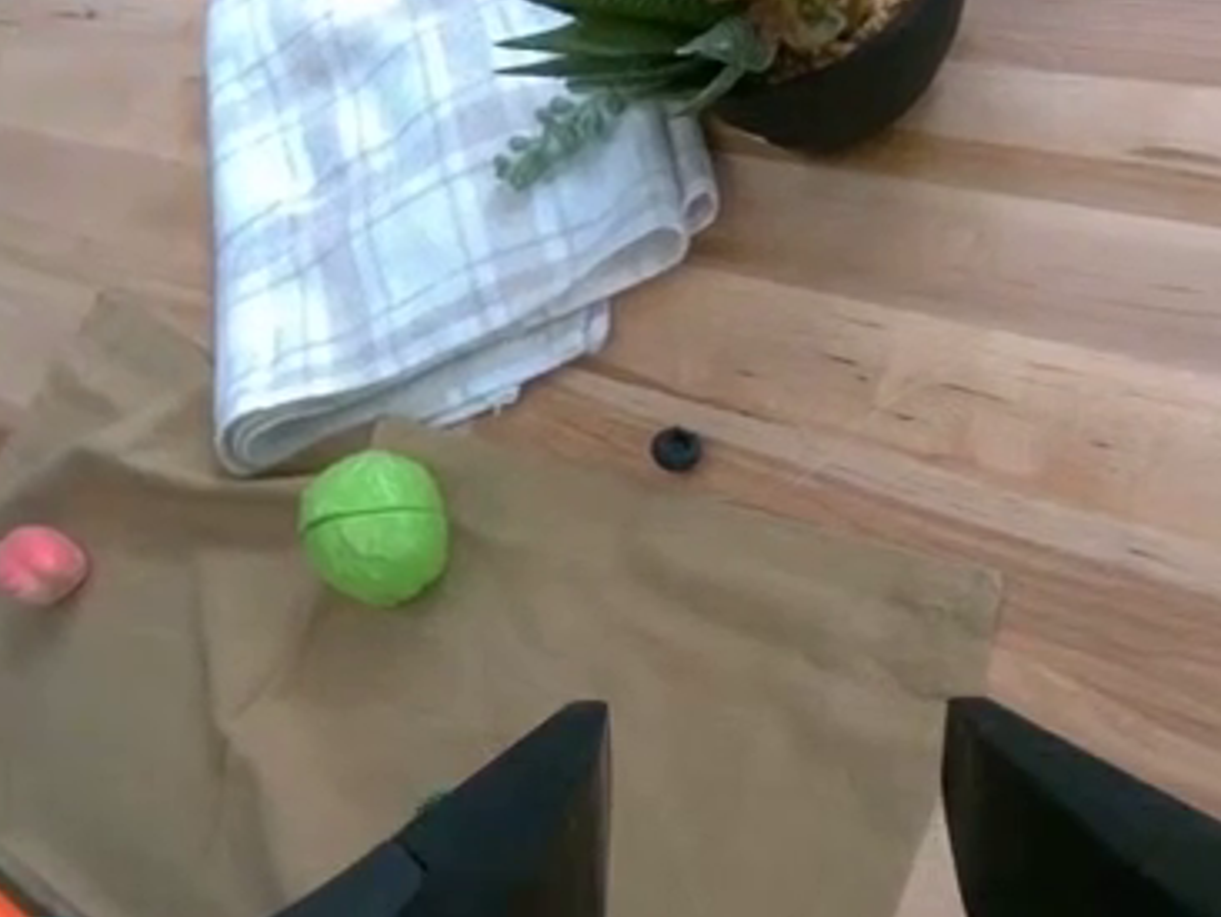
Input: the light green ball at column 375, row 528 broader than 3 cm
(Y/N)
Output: Y
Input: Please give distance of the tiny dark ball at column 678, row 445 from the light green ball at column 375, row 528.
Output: ~10.3 cm
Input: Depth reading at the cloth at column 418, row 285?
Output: ~39.2 cm
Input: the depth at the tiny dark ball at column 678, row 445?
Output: ~35.4 cm
